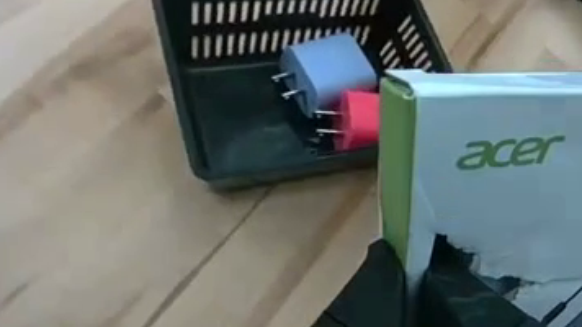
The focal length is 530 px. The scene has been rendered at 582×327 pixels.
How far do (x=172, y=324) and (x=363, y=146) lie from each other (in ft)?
0.443

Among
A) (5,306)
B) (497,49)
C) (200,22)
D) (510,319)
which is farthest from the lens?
(497,49)

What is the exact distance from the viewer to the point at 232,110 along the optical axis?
1.047 feet

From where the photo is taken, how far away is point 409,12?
0.324 m

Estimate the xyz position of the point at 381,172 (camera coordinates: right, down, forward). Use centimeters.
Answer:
(1.7, 0.2, 9.7)

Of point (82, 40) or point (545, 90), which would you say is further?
point (82, 40)

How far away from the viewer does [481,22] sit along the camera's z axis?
404 mm

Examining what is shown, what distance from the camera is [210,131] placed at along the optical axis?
310 mm

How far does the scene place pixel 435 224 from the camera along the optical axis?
0.089 metres

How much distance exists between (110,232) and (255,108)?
107 millimetres

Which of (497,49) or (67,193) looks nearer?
(67,193)

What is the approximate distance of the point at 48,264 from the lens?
0.261 meters

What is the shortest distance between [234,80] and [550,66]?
249 mm

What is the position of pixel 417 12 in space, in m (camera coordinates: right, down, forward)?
(0.078, -0.092, 0.318)

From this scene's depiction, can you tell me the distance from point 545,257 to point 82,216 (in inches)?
9.18

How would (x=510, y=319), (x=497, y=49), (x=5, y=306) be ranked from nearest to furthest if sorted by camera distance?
(x=510, y=319)
(x=5, y=306)
(x=497, y=49)

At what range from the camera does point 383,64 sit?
0.342 metres

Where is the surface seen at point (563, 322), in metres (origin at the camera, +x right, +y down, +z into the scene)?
(0.057, 0.034, 0.104)

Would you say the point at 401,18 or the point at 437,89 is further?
the point at 401,18

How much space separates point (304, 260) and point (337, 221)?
0.031m

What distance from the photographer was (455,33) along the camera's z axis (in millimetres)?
392

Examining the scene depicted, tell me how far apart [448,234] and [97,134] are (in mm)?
245

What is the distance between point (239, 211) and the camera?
29.1 cm
